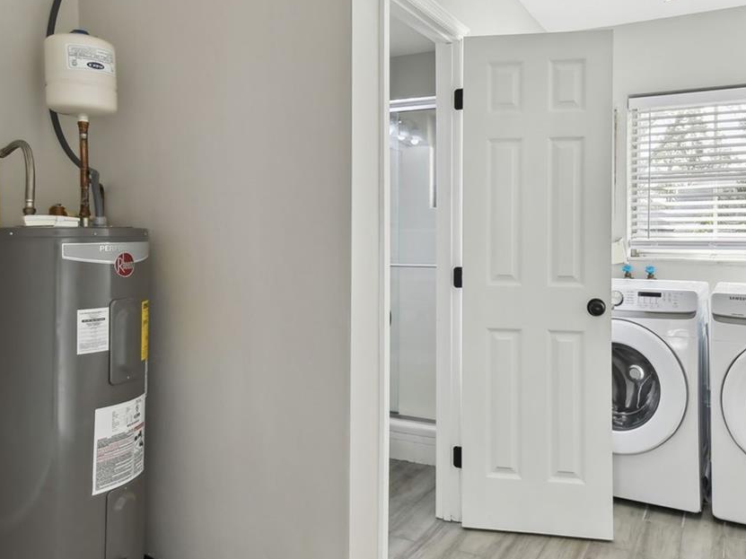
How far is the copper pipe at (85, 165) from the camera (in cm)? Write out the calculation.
Edge pixels: (83, 118), (86, 226)
Physical size ≈ 36.6 cm
Size in the image = sqrt((86 - 83)^2 + (226 - 118)^2) = 108 px
Focal length ≈ 620 px
Distance = focal length * physical size / size in the image = 620 * 36.6 / 108 = 210.1 cm
